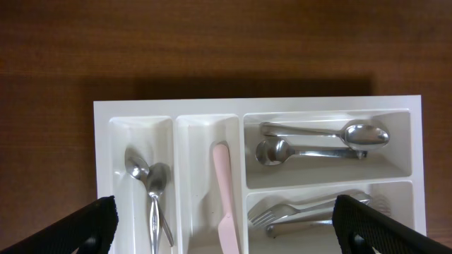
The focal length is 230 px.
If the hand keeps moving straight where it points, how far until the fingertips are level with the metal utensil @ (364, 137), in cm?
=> About 23.3 centimetres.
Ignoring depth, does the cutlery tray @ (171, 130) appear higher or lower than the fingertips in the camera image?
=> Higher.
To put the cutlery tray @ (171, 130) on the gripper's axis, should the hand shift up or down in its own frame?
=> Down.
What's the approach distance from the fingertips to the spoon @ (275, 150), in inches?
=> About 8.2 inches.
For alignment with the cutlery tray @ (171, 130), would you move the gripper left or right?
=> Left.
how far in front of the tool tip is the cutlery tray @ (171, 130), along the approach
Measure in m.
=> About 0.188 metres.
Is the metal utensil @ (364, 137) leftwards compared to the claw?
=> Nope.
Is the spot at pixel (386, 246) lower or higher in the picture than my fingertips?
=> Lower.
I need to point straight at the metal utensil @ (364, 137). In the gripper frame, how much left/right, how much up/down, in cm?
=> 20.9 centimetres to the right, 9.3 centimetres down.
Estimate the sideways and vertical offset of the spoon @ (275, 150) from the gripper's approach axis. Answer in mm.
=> 70 millimetres to the right, 102 millimetres down.
